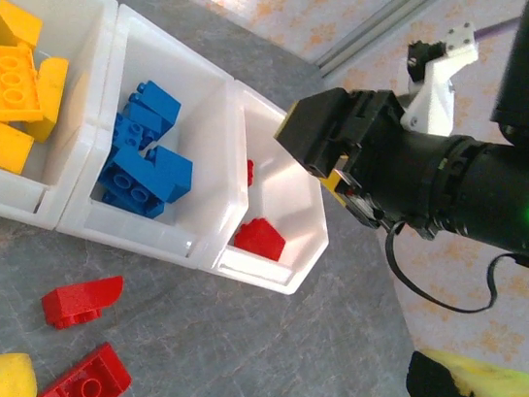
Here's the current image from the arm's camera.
the red brick at [83, 300] grip opening: 26 millimeters.
true length of the red brick at [83, 300]: 52 millimeters.
nearer item, the tray at [266, 273] vs the red brick at [83, 300]: The red brick.
the tray at [266, 273] distance from the red brick at [83, 300]: 176 millimeters.
